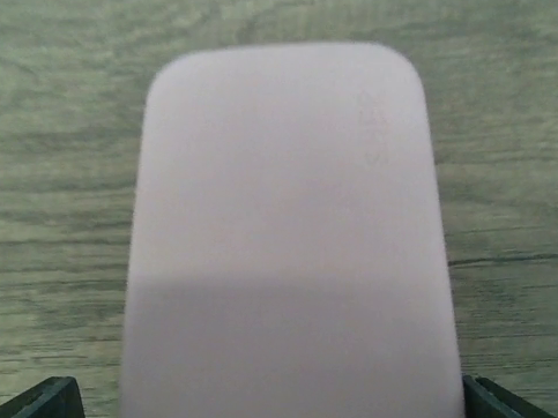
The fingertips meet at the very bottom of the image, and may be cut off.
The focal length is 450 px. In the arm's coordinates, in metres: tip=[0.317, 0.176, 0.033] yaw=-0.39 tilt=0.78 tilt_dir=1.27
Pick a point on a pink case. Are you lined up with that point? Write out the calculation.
Pink case: pixel (291, 387)
Going straight down, the gripper lands at: (267, 406)
Offset right in the image ≈ 0.006 m
Offset up in the image ≈ 0.004 m
Image right, in the arm's axes = (cos(yaw), sin(yaw)) = (cos(-0.39), sin(-0.39)) = (0.925, -0.380)
Image up, in the arm's axes = (-sin(yaw), cos(yaw)) = (0.380, 0.925)
Move = offset right × image right + offset up × image up = 0.006 × (0.925, -0.380) + 0.004 × (0.380, 0.925) = (0.007, 0.001) m
Target = tip + move = (0.317, 0.176) + (0.007, 0.001) = (0.324, 0.177) m
Distance to move = √(0.007² + 0.001²) = 0.007 m
Lined up (within 0.02 m)? 0.007 < 0.02, so yes
